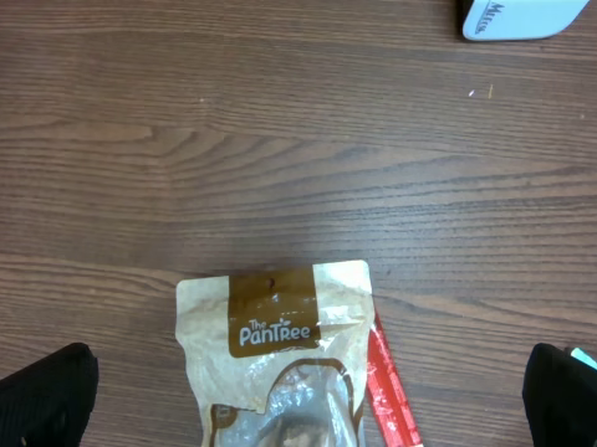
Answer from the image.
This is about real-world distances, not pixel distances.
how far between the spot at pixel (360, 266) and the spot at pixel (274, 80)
Approximately 17.8 centimetres.
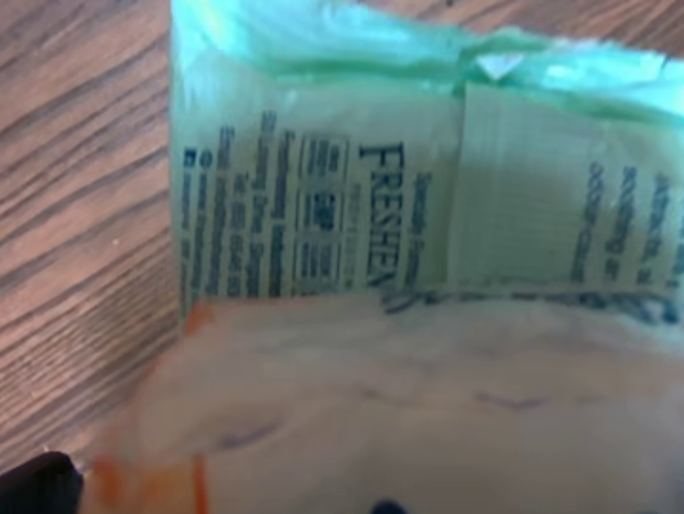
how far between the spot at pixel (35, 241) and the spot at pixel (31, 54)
Approximately 4.7 centimetres.
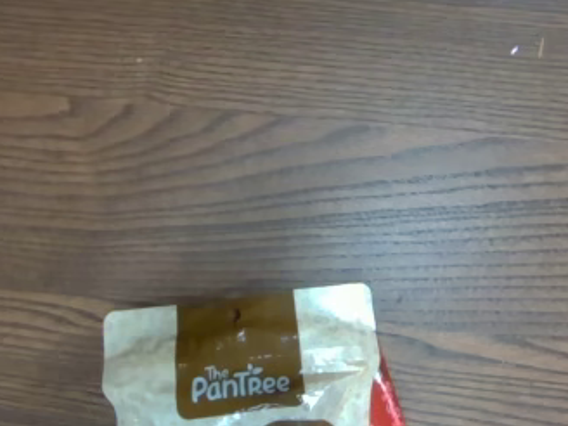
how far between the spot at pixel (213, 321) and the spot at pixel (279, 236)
Approximately 6.4 centimetres.
